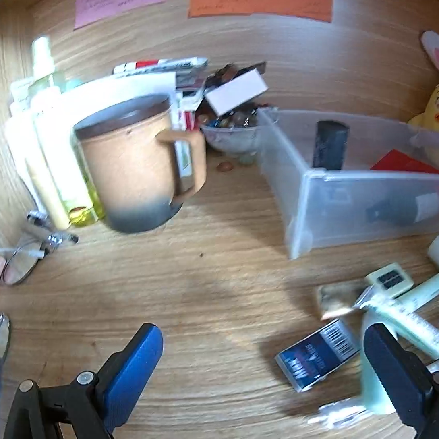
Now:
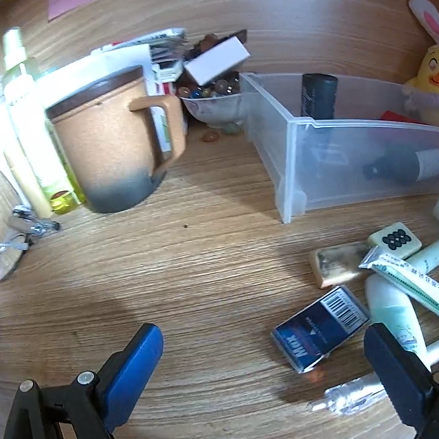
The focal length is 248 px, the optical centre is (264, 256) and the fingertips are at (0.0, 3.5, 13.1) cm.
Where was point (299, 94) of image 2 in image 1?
[312, 141]
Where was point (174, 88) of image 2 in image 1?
[194, 115]
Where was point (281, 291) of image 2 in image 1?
[286, 320]
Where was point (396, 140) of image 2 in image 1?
[398, 186]
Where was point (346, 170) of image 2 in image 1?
[350, 212]
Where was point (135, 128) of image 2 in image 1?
[160, 158]
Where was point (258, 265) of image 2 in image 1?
[267, 296]
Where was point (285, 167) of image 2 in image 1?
[297, 210]
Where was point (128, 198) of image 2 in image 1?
[148, 223]
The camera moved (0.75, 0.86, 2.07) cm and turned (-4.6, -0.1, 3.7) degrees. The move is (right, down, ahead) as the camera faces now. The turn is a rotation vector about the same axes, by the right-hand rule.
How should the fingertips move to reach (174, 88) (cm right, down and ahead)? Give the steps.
Same point in image 1: (194, 115)
Lens distortion: too large to triangulate
Depth ~ 21.9 cm
Right of the camera ~ -10.1 cm
Down from the camera ~ -19.0 cm
Offset = (right, down, depth) - fingertips = (-10.1, -19.0, 21.9) - (0.0, 3.5, 13.1) = (-10.1, -22.5, 8.8) cm
Would the fingertips close on that exact spot? no
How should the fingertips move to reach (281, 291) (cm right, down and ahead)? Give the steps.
Same point in image 1: (286, 320)
Lens distortion: small
Without the rotation = (286, 320) rotated by (4.6, 0.1, -3.7) degrees = (289, 298)
Parallax in x = 289 - 281 = 8 px, too small to triangulate
Depth ~ 14.4 cm
Right of the camera = (x - centre x) * depth / focal length = (281 - 264) * 14.4 / 248 = 1.0 cm
Down from the camera = (y - centre y) * depth / focal length = (291 - 256) * 14.4 / 248 = 2.0 cm
Offset = (right, down, depth) - fingertips = (1.0, 2.0, 14.4) - (0.0, 3.5, 13.1) = (1.0, -1.5, 1.3) cm
Would the fingertips close on that exact spot? no
